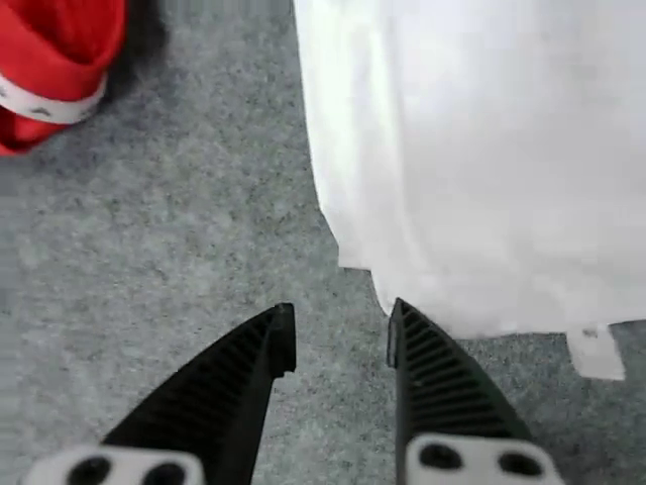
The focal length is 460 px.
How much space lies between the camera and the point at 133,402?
193 millimetres

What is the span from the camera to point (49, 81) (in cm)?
12.8

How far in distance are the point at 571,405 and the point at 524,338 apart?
0.034 m

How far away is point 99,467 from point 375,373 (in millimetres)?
122

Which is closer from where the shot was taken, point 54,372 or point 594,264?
point 594,264

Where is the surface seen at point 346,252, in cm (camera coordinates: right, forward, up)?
(1.2, 16.7, -0.5)

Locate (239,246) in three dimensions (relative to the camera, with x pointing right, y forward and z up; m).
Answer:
(-0.027, 0.170, -0.003)

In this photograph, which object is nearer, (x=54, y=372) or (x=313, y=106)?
(x=313, y=106)

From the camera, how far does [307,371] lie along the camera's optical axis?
0.181m

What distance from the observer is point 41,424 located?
200 millimetres

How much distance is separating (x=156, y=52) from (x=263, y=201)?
6.1 centimetres

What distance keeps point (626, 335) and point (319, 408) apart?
0.117 meters

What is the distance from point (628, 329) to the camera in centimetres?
16.6

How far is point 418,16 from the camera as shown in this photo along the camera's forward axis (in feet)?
0.475

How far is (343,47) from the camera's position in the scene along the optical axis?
14.9cm

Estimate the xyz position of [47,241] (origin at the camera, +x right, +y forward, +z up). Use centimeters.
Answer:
(-10.2, 17.7, -0.1)

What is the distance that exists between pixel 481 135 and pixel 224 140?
8.7 centimetres

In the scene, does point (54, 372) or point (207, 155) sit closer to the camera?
point (207, 155)

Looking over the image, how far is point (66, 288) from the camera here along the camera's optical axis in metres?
0.181

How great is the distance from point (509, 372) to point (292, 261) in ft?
0.301

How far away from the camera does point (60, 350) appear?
189 millimetres
